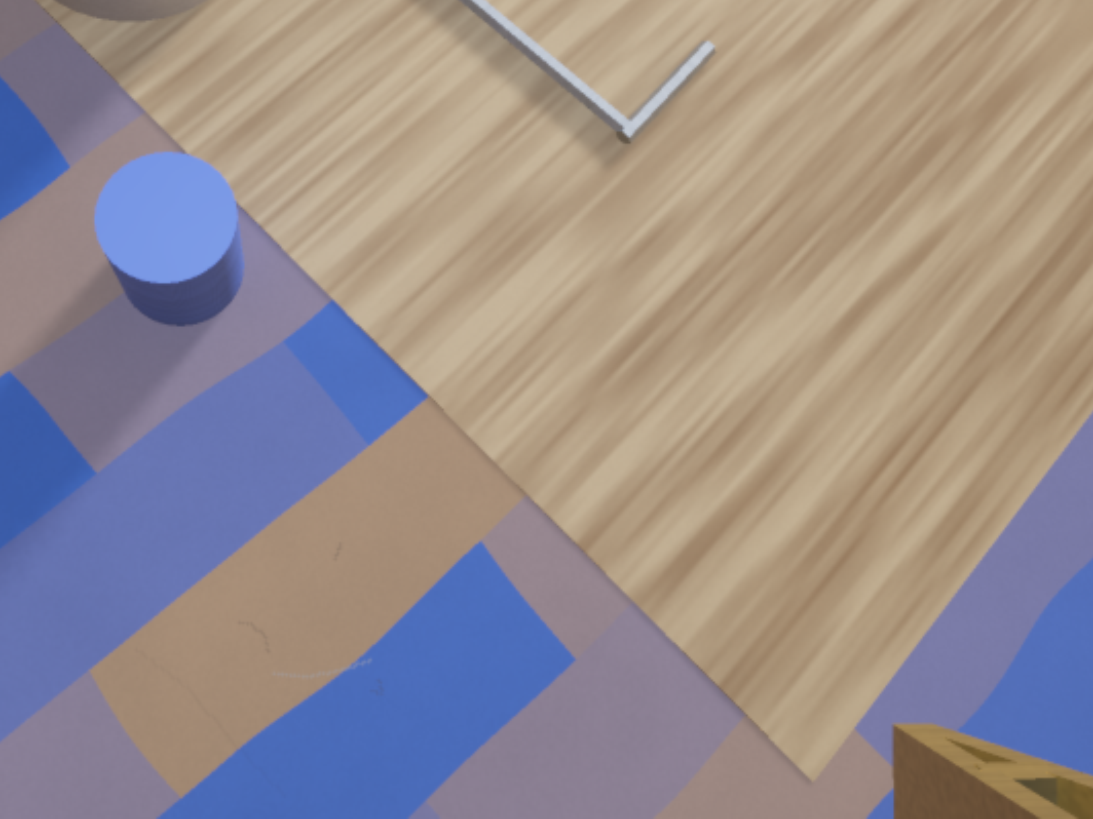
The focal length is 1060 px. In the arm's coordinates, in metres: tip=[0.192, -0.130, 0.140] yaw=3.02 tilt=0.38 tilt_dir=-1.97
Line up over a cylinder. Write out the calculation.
Cylinder: pixel (171, 237)
Where the gripper would land: (382, 747)
Error right in the image ≈ -0.031 m
Error up in the image ≈ 0.073 m
Image right, in the arm's axes = (cos(yaw), sin(yaw)) = (cos(3.02), sin(3.02)) = (-0.993, 0.121)
Image up, in the arm's axes = (-sin(yaw), cos(yaw)) = (-0.121, -0.993)
Move = error right × image right + error up × image up = -0.031 × (-0.993, 0.121) + 0.073 × (-0.121, -0.993) = (0.022, -0.076) m
Target = tip + move = (0.192, -0.130) + (0.022, -0.076) = (0.214, -0.206) m
Length of the move = √(0.022² + (-0.076)²) = 0.079 m
Lined up to begin with (within 0.02 m)? 0.079 ≥ 0.02, so no
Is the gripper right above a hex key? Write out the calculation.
Hex key: pixel (526, 44)
Where the gripper would land: (382, 747)
Error right in the image ≈ 0.030 m
Error up in the image ≈ 0.118 m
Image right, in the arm's axes = (cos(yaw), sin(yaw)) = (cos(3.02), sin(3.02)) = (-0.993, 0.121)
Image up, in the arm's axes = (-sin(yaw), cos(yaw)) = (-0.121, -0.993)
Move = error right × image right + error up × image up = 0.030 × (-0.993, 0.121) + 0.118 × (-0.121, -0.993) = (-0.044, -0.114) m
Target = tip + move = (0.192, -0.130) + (-0.044, -0.114) = (0.148, -0.244) m
Length of the move = √((-0.044)² + (-0.114)²) = 0.122 m
Lined up (within 0.02 m)? 0.122 ≥ 0.02, so no
